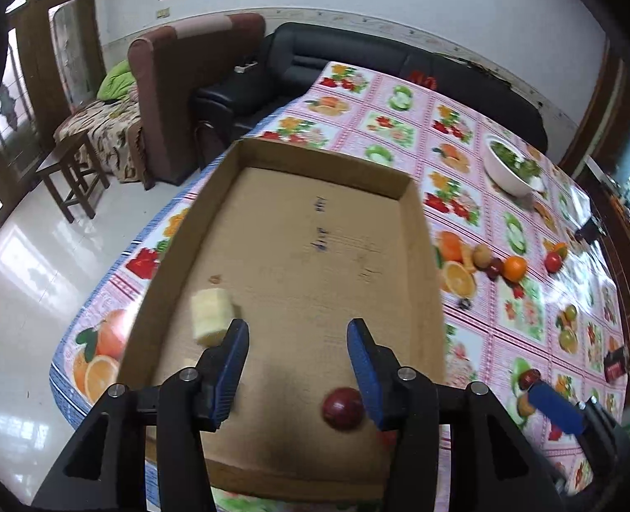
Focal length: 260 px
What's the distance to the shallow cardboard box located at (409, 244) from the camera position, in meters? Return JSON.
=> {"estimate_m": 0.246}
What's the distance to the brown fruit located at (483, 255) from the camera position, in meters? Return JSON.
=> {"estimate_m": 0.245}
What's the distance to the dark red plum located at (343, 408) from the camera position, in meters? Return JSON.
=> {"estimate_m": 0.136}
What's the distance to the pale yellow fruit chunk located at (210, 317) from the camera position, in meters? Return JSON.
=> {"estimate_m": 0.149}
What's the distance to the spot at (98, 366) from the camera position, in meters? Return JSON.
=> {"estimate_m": 0.134}
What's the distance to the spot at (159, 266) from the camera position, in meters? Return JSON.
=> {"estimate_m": 0.155}
